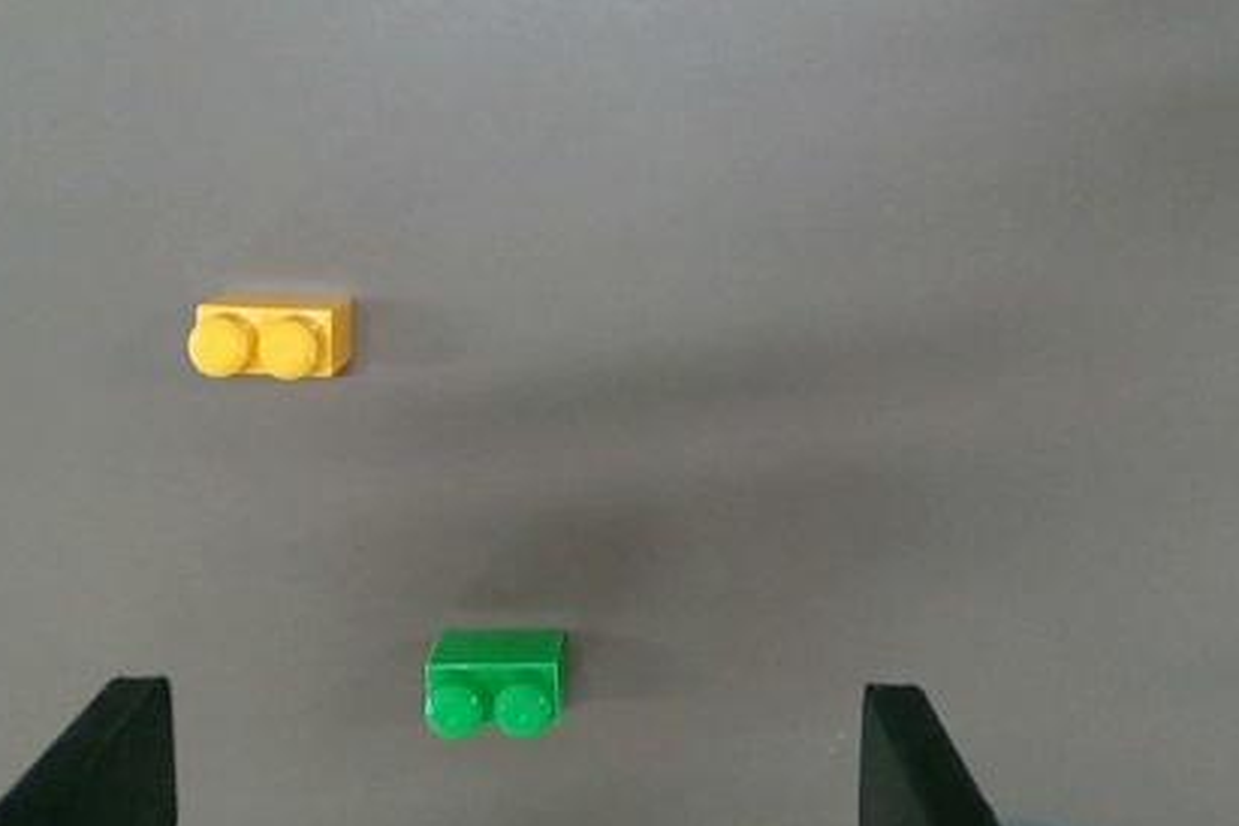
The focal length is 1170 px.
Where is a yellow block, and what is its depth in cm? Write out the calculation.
Pixel: (290, 339)
Edges: (191, 336), (351, 336)
Apparent size = 351 − 191 = 160 px
Physical size ≈ 7.0 cm
Distance from the camera = focal length × physical size ÷ apparent size = 1170 × 7.0 ÷ 160 = 51.2 cm
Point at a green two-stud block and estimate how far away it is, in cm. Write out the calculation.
Pixel: (498, 676)
Edges: (426, 684), (562, 684)
Apparent size = 562 − 426 = 136 px
Physical size ≈ 6.3 cm
Distance from the camera = focal length × physical size ÷ apparent size = 1170 × 6.3 ÷ 136 = 54.2 cm
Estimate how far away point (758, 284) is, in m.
0.554
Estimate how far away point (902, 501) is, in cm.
56.8
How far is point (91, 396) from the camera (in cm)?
57.3
